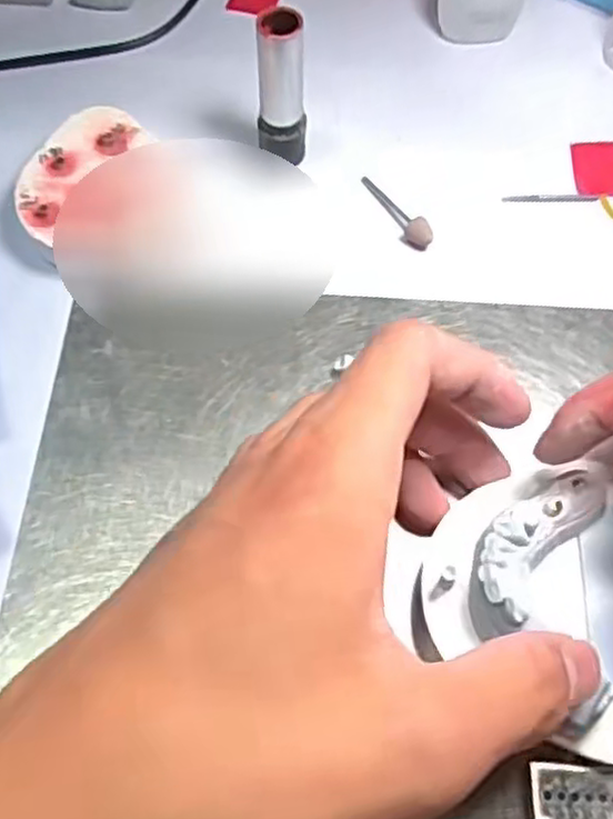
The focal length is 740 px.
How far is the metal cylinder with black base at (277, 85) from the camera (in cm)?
27.1
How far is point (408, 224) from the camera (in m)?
0.28
